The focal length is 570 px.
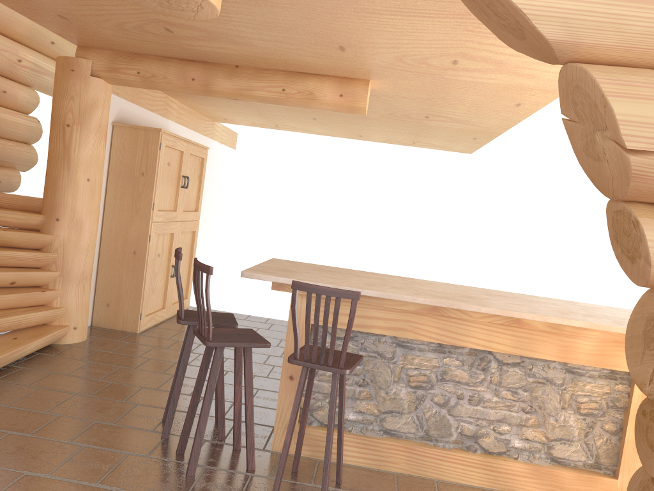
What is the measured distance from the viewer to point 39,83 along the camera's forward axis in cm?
705

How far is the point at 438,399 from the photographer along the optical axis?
3.95 m

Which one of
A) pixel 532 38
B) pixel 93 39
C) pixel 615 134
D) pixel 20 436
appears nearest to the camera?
pixel 615 134

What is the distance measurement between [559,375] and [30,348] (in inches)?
175

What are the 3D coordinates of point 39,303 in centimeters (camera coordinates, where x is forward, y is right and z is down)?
(566, -287, 58)

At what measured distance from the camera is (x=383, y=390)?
3.97 m

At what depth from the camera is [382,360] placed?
3960mm

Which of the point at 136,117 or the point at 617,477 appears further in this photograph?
the point at 136,117

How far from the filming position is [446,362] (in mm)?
3938

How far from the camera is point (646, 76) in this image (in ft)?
6.93

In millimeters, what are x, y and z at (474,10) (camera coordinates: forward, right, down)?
(2461, 640, -1020)

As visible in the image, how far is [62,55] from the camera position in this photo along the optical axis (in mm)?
7397

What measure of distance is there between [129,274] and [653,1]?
5.89 m

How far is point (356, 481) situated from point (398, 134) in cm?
612

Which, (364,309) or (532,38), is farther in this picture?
(364,309)

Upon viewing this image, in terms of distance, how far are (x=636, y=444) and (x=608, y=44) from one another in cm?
165

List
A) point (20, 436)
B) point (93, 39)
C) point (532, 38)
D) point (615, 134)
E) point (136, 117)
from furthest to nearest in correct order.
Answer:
point (136, 117) → point (93, 39) → point (20, 436) → point (532, 38) → point (615, 134)

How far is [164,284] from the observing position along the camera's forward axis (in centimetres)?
740

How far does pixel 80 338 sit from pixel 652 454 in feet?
17.8

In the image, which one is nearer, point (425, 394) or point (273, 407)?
point (425, 394)

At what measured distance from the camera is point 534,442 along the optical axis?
3940mm

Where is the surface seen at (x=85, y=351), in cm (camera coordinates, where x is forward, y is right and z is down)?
(572, -244, 107)

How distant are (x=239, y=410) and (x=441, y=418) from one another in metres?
1.40
